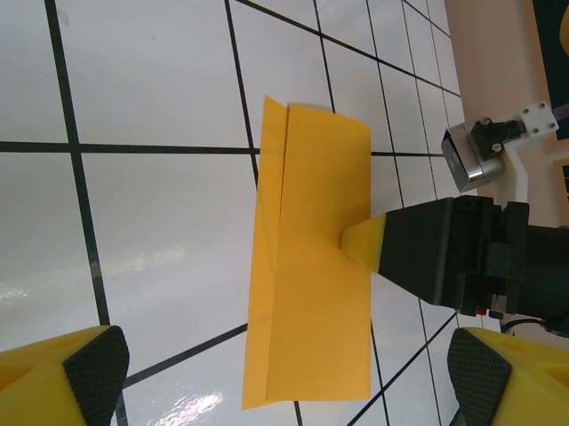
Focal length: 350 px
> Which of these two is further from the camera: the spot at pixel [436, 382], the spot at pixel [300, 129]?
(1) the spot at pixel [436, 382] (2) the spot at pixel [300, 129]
(1) the spot at pixel [436, 382]
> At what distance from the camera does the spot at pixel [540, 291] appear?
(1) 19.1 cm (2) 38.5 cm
(1) 19.1 cm
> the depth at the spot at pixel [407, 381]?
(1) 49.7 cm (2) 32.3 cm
(2) 32.3 cm
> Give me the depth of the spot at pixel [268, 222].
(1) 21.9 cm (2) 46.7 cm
(1) 21.9 cm
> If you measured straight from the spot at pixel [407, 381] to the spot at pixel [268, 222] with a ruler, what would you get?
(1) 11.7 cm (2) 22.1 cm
(2) 22.1 cm
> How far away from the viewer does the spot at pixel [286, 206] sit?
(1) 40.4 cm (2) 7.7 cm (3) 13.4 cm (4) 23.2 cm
(4) 23.2 cm
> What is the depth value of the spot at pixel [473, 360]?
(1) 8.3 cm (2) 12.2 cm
(1) 8.3 cm
